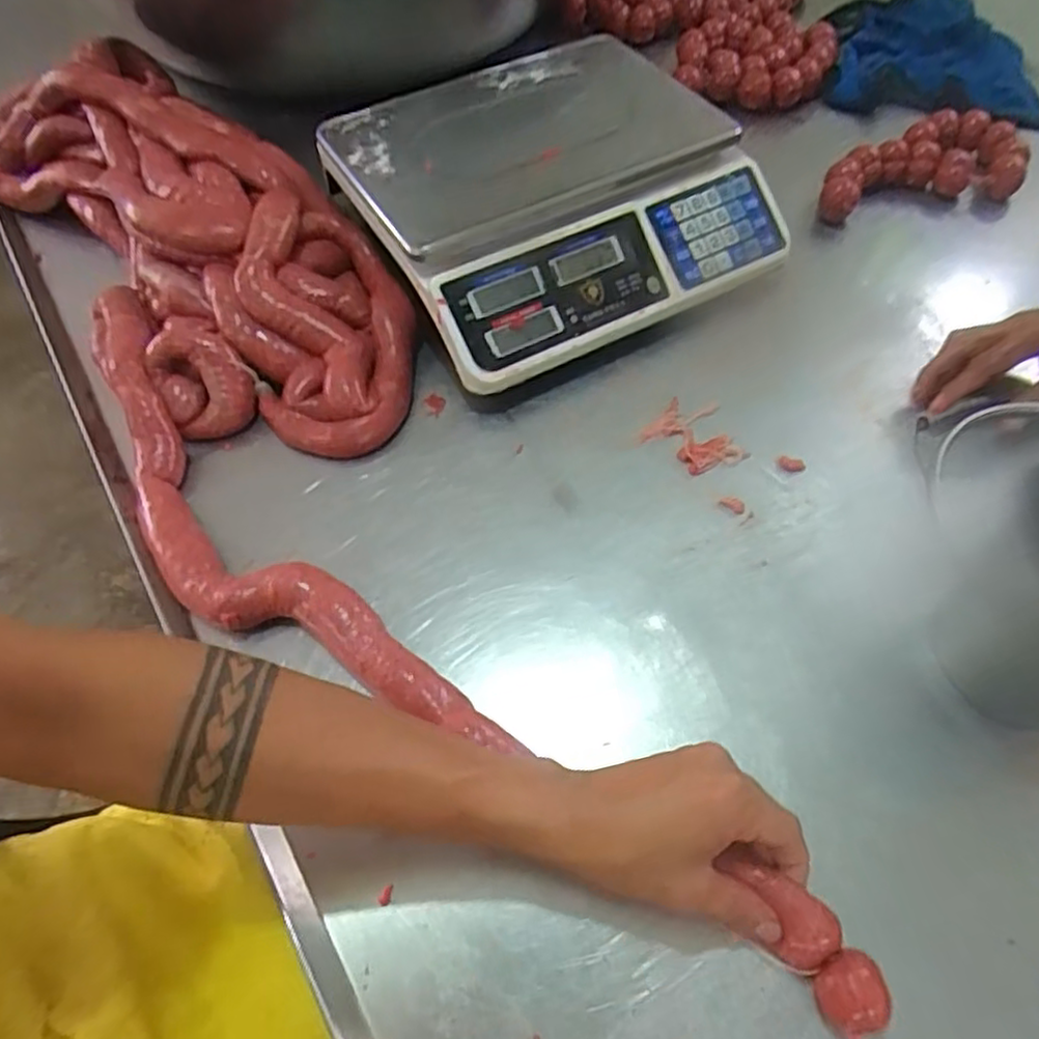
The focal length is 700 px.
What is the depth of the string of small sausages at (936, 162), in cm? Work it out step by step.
Endpoints: (823, 179), (1029, 151)
Real size: about 21.4 cm
Size in the image = sqrt((1029 - 823)^2 + (179 - 151)^2) = 208 px
Depth = focal length * real size / size in the image = 700 * 21.4 / 208 = 72.0 cm
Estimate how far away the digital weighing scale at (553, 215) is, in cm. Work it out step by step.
Endpoints: (400, 271), (738, 121)
Real size: about 34.6 cm
Size in the image = sqrt((738 - 400)^2 + (271 - 121)^2) = 370 px
Depth = focal length * real size / size in the image = 700 * 34.6 / 370 = 65.5 cm
